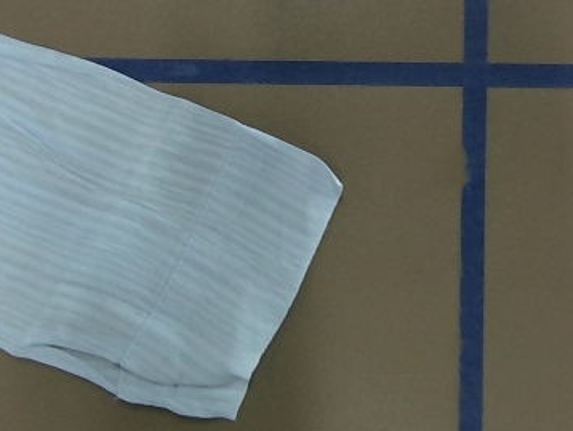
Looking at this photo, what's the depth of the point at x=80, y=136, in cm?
~31.1 cm.
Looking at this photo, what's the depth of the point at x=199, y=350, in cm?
~30.9 cm.
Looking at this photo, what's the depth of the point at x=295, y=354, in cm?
~30.8 cm.
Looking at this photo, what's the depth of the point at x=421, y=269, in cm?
~30.2 cm.
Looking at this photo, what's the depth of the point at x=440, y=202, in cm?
~30.1 cm.
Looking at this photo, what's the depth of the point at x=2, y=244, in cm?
~31.4 cm.
